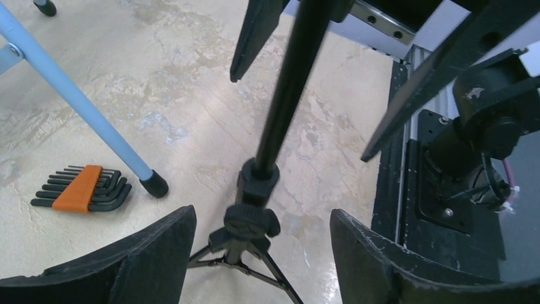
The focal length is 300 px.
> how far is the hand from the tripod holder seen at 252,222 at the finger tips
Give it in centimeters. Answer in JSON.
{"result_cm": 1.0}
